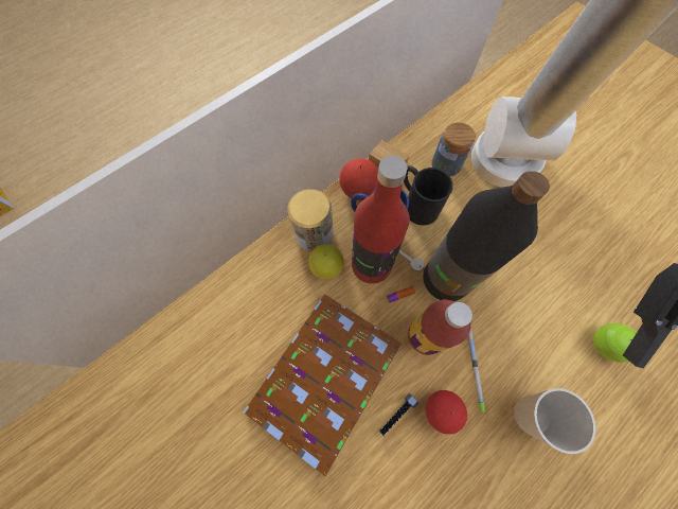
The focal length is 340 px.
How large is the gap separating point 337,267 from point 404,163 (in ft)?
0.880

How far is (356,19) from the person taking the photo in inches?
28.39

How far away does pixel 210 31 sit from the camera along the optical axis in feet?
7.014

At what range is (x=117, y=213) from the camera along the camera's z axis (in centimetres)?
65.4

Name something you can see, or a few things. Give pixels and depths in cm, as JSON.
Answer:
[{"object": "bottle", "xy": [440, 327], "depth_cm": 44.7}, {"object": "mug", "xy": [430, 189], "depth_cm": 66.5}, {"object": "cup", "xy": [557, 420], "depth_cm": 52.0}, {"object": "jar", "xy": [453, 147], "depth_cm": 62.8}]

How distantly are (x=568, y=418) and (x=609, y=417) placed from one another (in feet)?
0.331

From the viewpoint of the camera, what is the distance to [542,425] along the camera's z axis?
53.3 centimetres

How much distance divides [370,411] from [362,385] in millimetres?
45

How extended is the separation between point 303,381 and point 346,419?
89 mm

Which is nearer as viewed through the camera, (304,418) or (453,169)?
(304,418)

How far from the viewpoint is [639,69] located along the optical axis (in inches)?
32.11

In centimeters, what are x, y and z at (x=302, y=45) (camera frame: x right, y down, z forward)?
(-22.4, -128.2, 208.0)

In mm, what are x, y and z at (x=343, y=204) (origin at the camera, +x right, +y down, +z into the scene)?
(10, -102, 690)

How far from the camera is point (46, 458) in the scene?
529 mm

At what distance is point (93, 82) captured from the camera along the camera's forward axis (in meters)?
1.990

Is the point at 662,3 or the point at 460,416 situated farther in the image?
the point at 460,416

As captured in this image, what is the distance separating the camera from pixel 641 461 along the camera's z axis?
1.695 feet

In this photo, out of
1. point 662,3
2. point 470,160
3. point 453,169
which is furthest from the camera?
point 470,160
